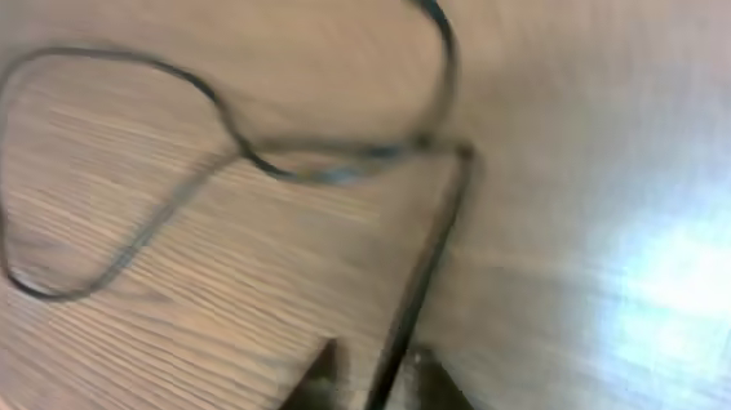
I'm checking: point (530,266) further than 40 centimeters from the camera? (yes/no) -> No.
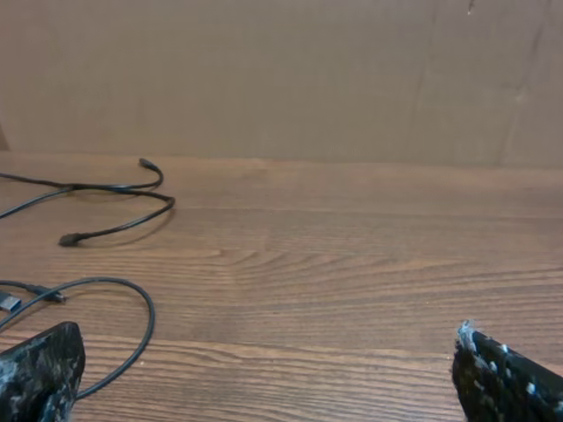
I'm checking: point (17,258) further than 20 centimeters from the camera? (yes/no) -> Yes.
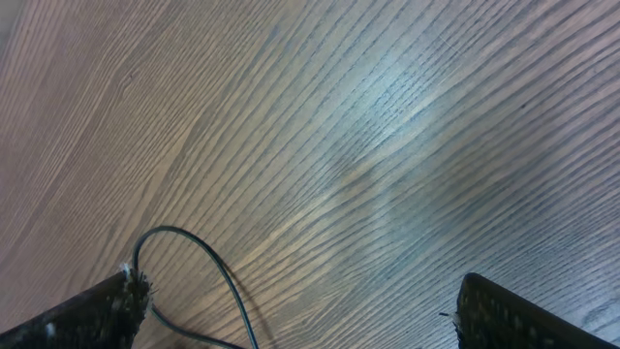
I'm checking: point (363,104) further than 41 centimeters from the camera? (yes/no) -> No.
